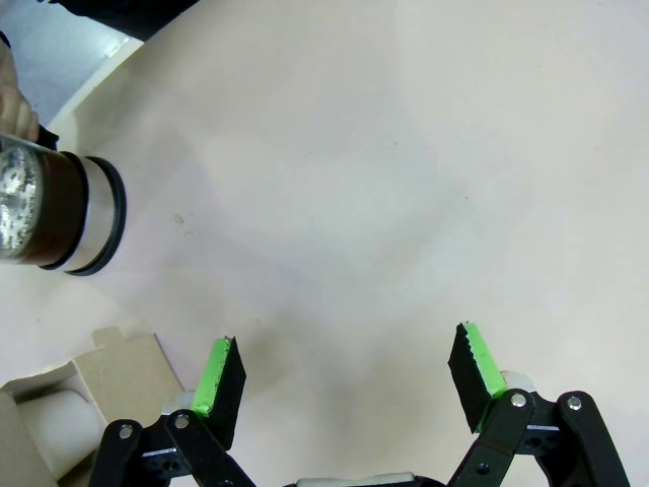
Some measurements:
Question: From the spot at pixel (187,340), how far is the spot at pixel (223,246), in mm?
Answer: 75 mm.

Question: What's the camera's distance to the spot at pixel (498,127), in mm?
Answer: 228 mm.

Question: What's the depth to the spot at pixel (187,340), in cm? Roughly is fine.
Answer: 25 cm.

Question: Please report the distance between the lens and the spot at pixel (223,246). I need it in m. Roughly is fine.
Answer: 0.25 m.

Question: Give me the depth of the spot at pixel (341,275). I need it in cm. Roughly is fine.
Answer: 24 cm.

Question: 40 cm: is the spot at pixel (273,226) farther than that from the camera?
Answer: No.

